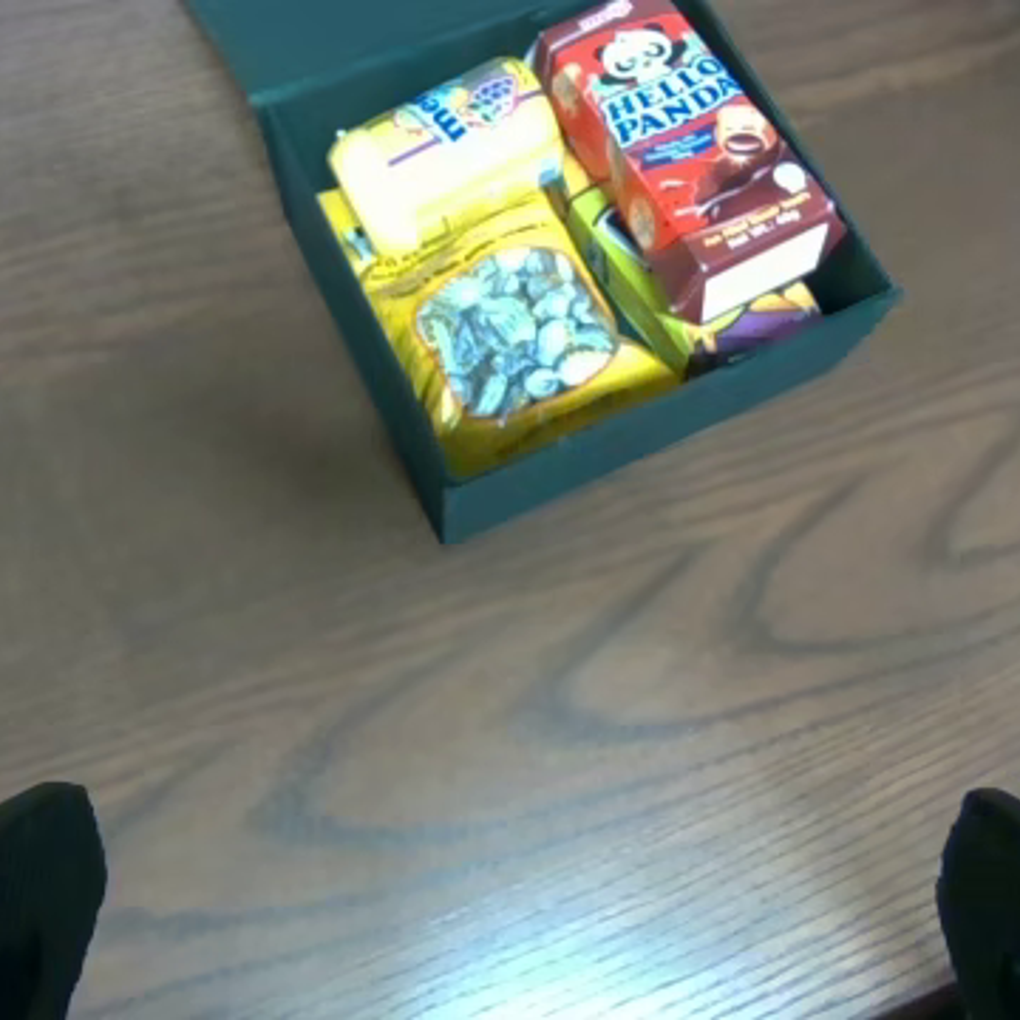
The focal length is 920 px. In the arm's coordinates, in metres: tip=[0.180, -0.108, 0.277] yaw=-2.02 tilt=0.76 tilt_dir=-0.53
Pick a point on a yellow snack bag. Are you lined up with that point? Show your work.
Yellow snack bag: pixel (522, 366)
Going straight down, the gripper lands at: (451, 809)
Error right in the image ≈ 0.023 m
Error up in the image ≈ 0.179 m
Image right, in the arm's axes = (cos(yaw), sin(yaw)) = (cos(-2.02), sin(-2.02)) = (-0.434, -0.901)
Image up, in the arm's axes = (-sin(yaw), cos(yaw)) = (0.901, -0.434)
Move = error right × image right + error up × image up = 0.023 × (-0.434, -0.901) + 0.179 × (0.901, -0.434) = (0.151, -0.098) m
Target = tip + move = (0.180, -0.108) + (0.151, -0.098) = (0.331, -0.206) m
Distance to move = √(0.151² + (-0.098)²) = 0.180 m
Lined up (within 0.02 m)? 0.180 ≥ 0.02, so no
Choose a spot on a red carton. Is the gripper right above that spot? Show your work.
Red carton: pixel (729, 213)
Going straight down, the gripper lands at: (451, 809)
Error right in the image ≈ 0.095 m
Error up in the image ≈ 0.216 m
Image right, in the arm's axes = (cos(yaw), sin(yaw)) = (cos(-2.02), sin(-2.02)) = (-0.434, -0.901)
Image up, in the arm's axes = (-sin(yaw), cos(yaw)) = (0.901, -0.434)
Move = error right × image right + error up × image up = 0.095 × (-0.434, -0.901) + 0.216 × (0.901, -0.434) = (0.153, -0.179) m
Target = tip + move = (0.180, -0.108) + (0.153, -0.179) = (0.333, -0.287) m
Distance to move = √(0.153² + (-0.179)²) = 0.235 m
Lined up (within 0.02 m)? 0.235 ≥ 0.02, so no
